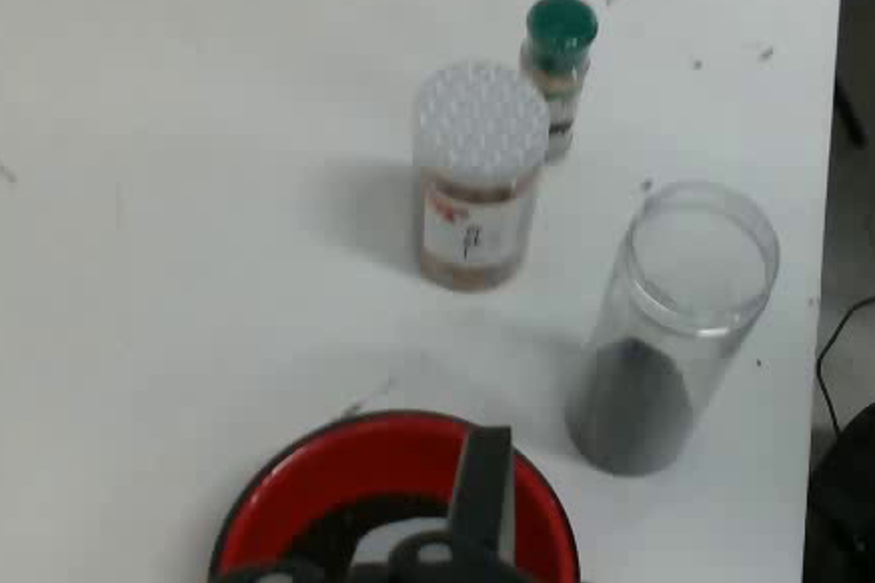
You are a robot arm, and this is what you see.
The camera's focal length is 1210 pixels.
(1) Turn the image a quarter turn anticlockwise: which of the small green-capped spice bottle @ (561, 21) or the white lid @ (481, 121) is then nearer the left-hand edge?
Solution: the small green-capped spice bottle
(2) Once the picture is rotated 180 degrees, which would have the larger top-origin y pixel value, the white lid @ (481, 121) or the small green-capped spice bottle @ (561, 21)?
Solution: the small green-capped spice bottle
